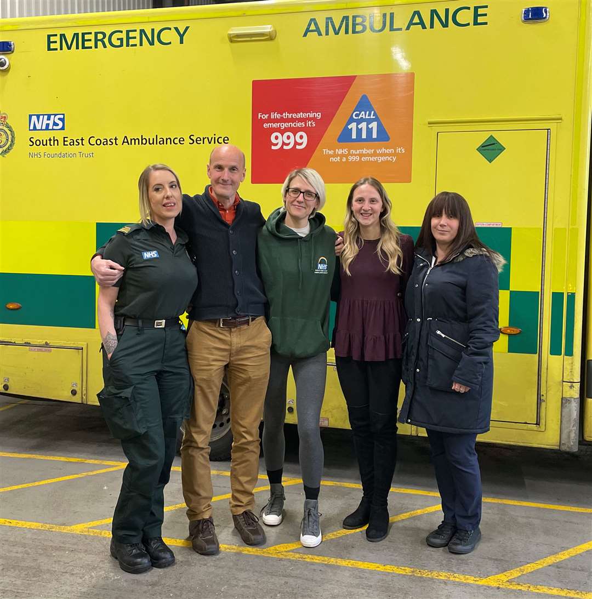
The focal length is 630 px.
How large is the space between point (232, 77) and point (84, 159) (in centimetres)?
125

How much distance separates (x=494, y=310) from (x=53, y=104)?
3440 millimetres

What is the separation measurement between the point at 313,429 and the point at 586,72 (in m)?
2.65

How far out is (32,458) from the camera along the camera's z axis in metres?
4.89

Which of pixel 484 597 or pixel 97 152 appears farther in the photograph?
pixel 97 152

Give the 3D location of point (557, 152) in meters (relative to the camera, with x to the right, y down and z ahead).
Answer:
(1.58, -0.89, 3.79)

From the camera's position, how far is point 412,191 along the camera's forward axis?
4035 millimetres

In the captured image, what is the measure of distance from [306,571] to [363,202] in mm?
1930

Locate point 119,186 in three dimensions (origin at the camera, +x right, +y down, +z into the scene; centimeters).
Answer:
(-127, -81, 450)

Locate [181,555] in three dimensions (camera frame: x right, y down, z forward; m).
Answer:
(-0.61, 1.36, 3.32)

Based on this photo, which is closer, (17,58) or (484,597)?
(484,597)

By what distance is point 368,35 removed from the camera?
4023mm

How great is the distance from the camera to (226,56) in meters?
4.25

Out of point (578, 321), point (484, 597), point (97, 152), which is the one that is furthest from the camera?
point (97, 152)

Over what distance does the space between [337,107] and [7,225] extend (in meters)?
2.63

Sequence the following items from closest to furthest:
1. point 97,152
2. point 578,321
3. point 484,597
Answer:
point 484,597, point 578,321, point 97,152

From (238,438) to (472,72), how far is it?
2641 millimetres

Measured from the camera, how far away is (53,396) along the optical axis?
15.4 ft

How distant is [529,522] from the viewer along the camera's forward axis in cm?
382

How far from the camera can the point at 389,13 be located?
13.1ft

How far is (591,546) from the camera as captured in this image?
352 centimetres

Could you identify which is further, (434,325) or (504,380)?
(504,380)

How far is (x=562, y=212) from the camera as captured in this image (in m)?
3.81
